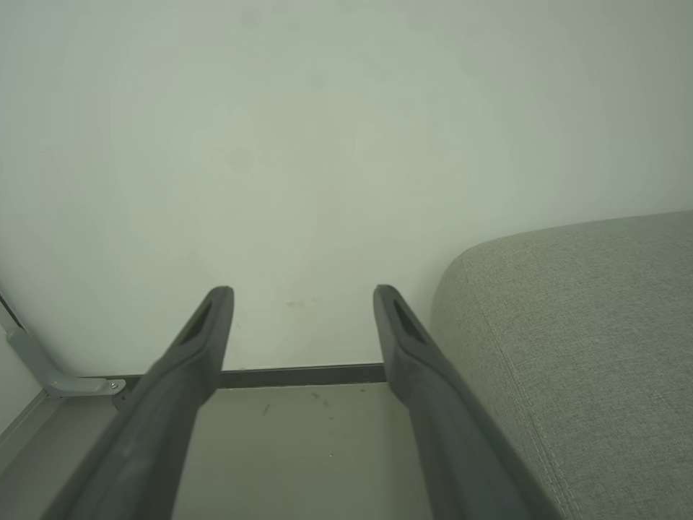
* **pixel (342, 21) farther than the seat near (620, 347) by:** 17.4 centimeters
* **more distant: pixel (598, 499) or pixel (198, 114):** pixel (198, 114)
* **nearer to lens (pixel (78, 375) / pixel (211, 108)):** pixel (211, 108)
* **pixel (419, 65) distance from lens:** 46.8 centimeters
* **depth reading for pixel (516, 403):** 28.0 centimeters
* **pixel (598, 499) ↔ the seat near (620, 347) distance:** 12.2 centimeters
